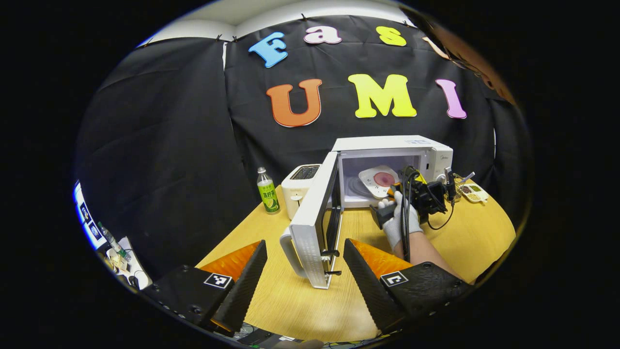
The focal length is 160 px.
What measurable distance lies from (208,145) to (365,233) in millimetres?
832

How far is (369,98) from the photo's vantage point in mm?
670

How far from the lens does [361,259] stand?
10.3 cm

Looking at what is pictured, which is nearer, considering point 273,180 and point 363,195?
point 363,195

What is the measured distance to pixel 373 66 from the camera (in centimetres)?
57.8

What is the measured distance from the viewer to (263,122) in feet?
2.499

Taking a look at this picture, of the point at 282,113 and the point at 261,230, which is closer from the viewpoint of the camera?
the point at 261,230

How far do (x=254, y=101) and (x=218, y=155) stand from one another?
390mm

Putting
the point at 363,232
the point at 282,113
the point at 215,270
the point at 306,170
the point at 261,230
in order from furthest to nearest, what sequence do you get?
the point at 282,113 > the point at 306,170 > the point at 261,230 > the point at 363,232 > the point at 215,270

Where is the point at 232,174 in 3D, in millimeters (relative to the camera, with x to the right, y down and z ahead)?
(-440, -19, 804)

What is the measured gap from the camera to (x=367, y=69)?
596mm

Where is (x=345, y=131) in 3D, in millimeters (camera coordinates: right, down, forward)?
(185, -273, 760)

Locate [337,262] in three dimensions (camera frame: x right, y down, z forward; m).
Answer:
(0.070, 0.240, 0.327)

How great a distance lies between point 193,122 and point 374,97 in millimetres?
946

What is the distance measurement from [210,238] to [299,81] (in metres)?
1.128

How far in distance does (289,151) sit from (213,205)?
1.807ft

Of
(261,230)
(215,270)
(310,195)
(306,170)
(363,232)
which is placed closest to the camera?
(215,270)

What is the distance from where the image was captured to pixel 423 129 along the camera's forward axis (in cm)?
65.7

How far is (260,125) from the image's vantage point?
2.519 feet

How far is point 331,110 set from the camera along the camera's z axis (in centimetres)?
72.8

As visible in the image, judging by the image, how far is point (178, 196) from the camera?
57.2 cm

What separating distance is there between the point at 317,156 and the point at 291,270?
2.090ft

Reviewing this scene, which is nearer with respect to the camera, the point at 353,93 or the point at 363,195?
the point at 363,195
